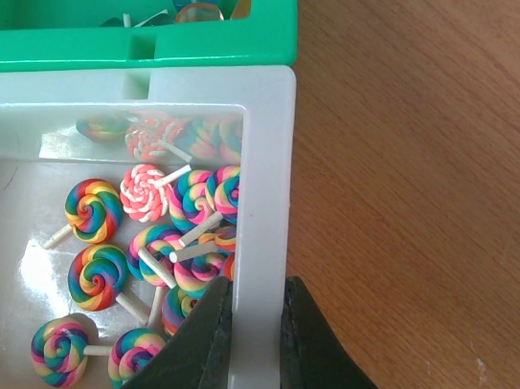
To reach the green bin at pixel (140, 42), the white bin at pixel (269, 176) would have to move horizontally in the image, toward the left.
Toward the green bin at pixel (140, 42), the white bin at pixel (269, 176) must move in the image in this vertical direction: up.
